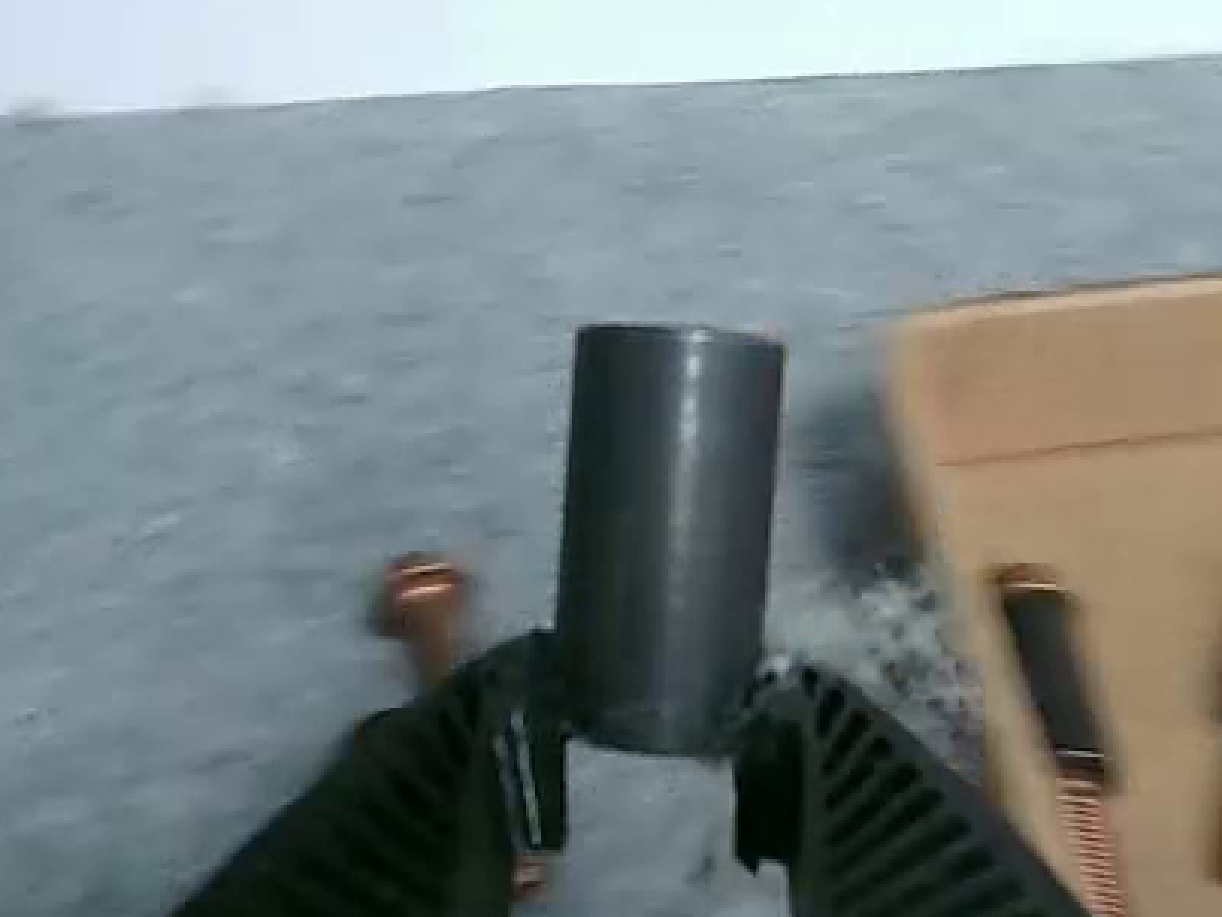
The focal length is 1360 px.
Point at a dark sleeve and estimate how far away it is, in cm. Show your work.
Position in the image: (666, 525)
Edge pixels: (652, 751), (681, 328)
Apparent size = √((681 - 652)² + (751 - 328)²) = 424 px
Actual size ≈ 3.7 cm
Depth = focal length · actual size / apparent size = 1360 · 3.7 / 424 = 11.9 cm
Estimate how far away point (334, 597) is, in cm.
27.6
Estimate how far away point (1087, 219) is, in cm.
36.9
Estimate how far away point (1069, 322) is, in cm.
27.3
